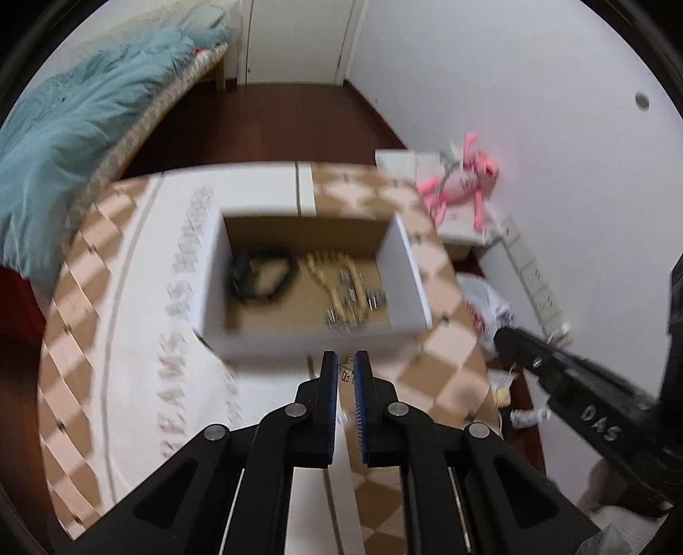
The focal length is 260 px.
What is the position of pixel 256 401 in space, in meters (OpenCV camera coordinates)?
(-0.077, 0.098, 0.208)

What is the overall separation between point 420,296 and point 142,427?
0.284 m

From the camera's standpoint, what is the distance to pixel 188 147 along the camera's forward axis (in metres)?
1.031

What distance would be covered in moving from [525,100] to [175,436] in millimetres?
1045

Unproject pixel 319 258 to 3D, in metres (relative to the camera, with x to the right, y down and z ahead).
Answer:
(-0.027, -0.035, 0.288)

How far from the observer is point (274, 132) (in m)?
1.205

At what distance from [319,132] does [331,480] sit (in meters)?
1.521

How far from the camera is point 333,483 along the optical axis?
0.606ft

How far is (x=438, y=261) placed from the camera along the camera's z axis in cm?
33.2

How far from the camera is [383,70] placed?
120.4 centimetres

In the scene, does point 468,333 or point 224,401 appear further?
point 468,333

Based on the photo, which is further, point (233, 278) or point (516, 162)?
point (516, 162)

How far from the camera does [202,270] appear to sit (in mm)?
183

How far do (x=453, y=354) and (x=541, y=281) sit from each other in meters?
0.578

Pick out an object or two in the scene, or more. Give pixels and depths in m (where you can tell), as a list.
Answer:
- black bracelet (260, 278)
- white cardboard box (298, 337): 0.180 m
- small gold earring (347, 370): 0.238 m

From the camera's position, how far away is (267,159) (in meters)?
1.066

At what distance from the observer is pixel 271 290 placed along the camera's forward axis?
245mm

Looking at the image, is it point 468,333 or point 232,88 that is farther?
point 232,88
